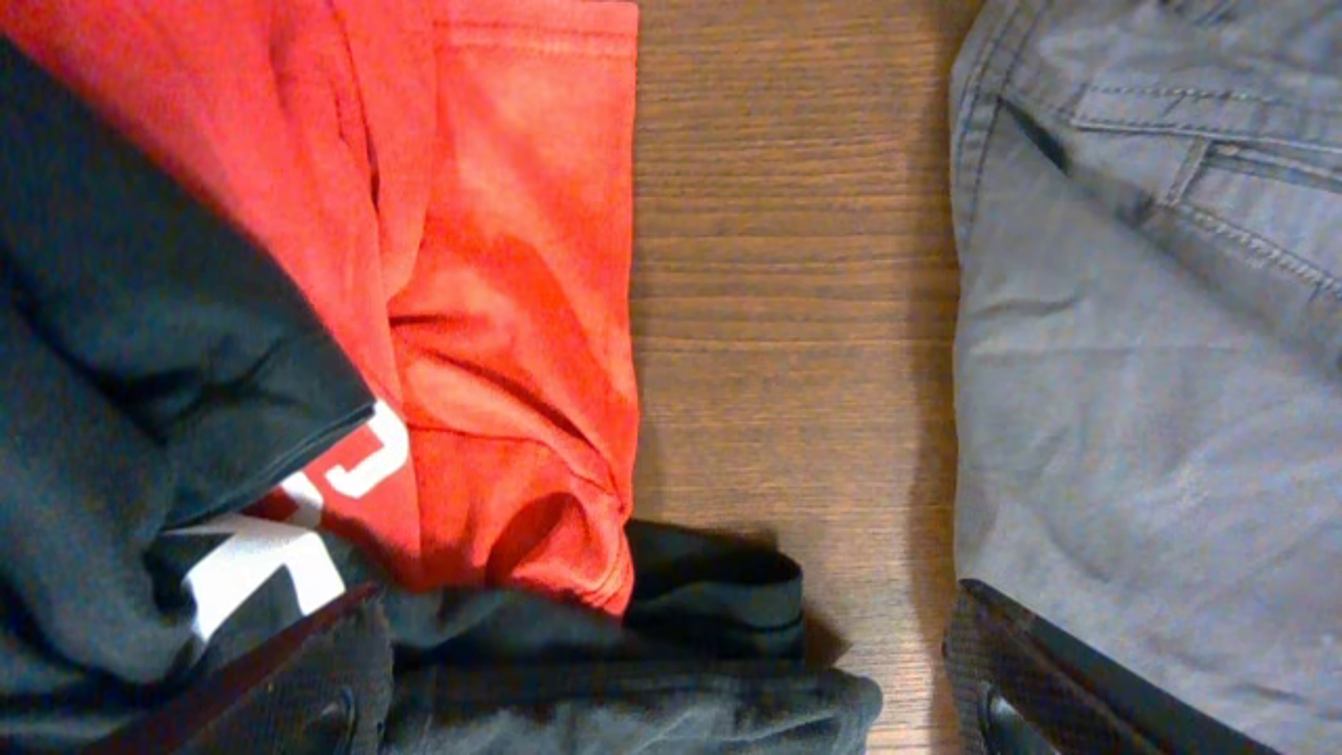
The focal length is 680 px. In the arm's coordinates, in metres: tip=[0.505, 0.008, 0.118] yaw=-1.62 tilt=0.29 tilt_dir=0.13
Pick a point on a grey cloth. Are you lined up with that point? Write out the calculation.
Grey cloth: at (1148, 112)
Where the gripper would land: (690, 416)
Gap right in the image ≈ 0.132 m
Gap up in the image ≈ 0.094 m
Image right, in the arm's axes = (cos(yaw), sin(yaw)) = (cos(-1.62), sin(-1.62)) = (-0.049, -0.999)
Image up, in the arm's axes = (-sin(yaw), cos(yaw)) = (0.999, -0.049)
Move = gap right * image right + gap up * image up = 0.132 * (-0.049, -0.999) + 0.094 * (0.999, -0.049) = (0.087, -0.136) m
Goal = tip + move = (0.505, 0.008) + (0.087, -0.136) = (0.592, -0.128) m
Length of the move = sqrt(0.087^2 + (-0.136)^2) = 0.161 m
Lined up (within 0.02 m)? 0.161 >= 0.02, so no
